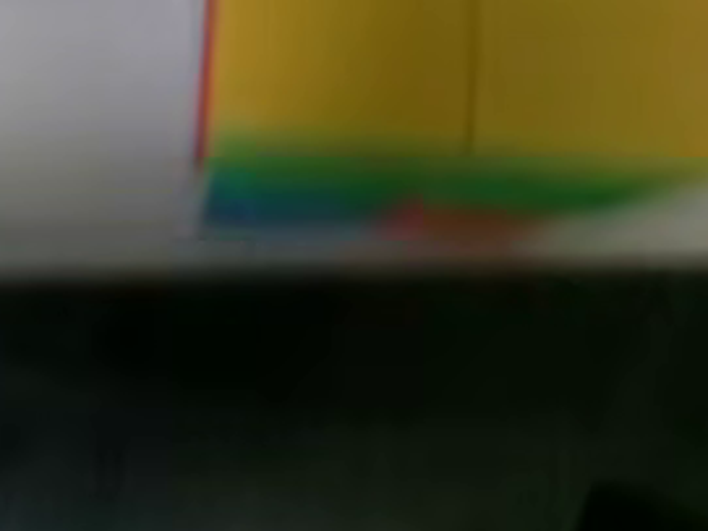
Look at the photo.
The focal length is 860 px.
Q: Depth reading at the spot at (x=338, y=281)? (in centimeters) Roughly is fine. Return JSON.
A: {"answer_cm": 22}
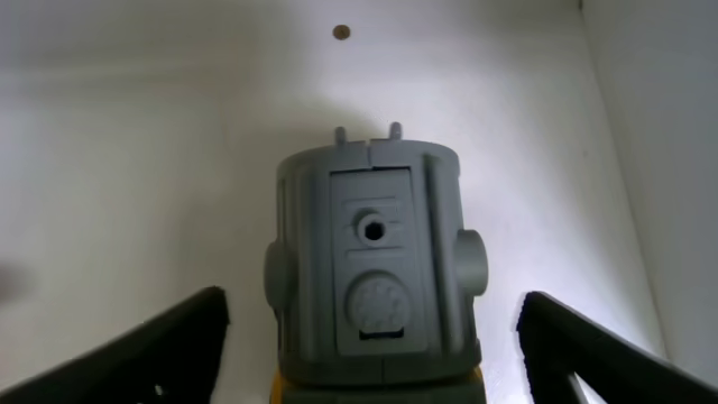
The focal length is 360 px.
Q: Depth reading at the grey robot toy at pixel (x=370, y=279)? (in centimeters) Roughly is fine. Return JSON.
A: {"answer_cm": 8}
